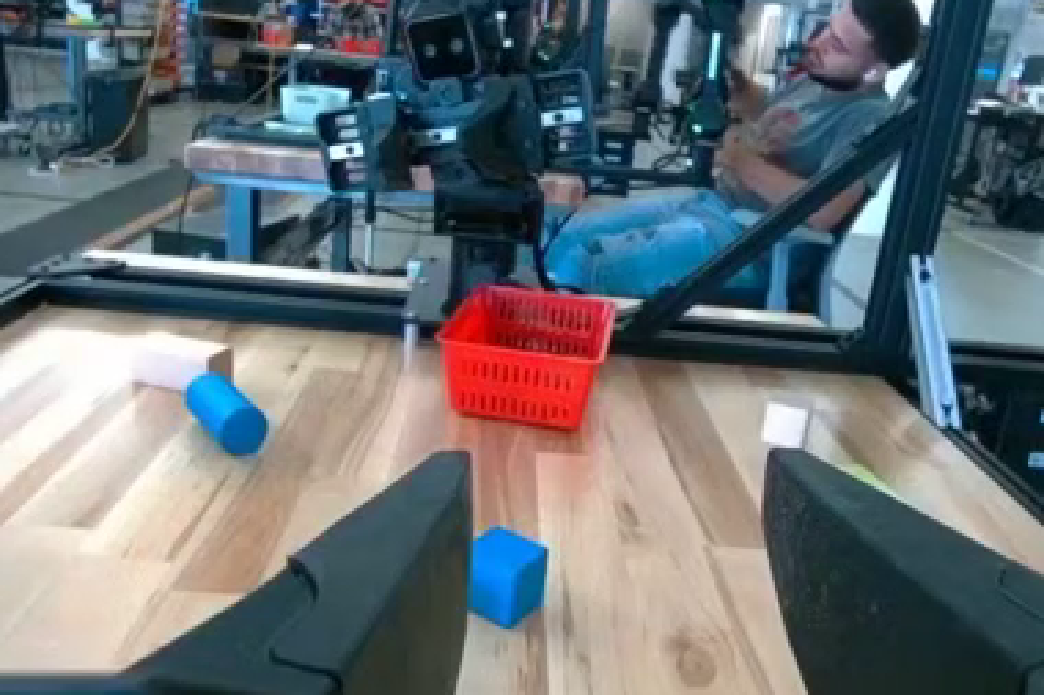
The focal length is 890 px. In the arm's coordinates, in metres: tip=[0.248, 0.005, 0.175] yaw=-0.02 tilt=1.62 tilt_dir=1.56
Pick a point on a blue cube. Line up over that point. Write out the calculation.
Blue cube: at (509, 556)
Going straight down, the gripper lands: below the image
Offset right in the image ≈ -0.012 m
Offset up in the image ≈ 0.256 m
Image right, in the arm's axes = (cos(yaw), sin(yaw)) = (cos(-0.02), sin(-0.02)) = (1.000, -0.020)
Image up, in the arm's axes = (-sin(yaw), cos(yaw)) = (0.020, 1.000)
Move = offset right × image right + offset up × image up = -0.012 × (1.000, -0.020) + 0.256 × (0.020, 1.000) = (-0.007, 0.256) m
New position = tip + move = (0.248, 0.005) + (-0.007, 0.256) = (0.241, 0.261) m
Distance to move = √((-0.007)² + 0.256²) = 0.256 m
Already lined up (within 0.02 m)? 0.256 ≥ 0.02, so no
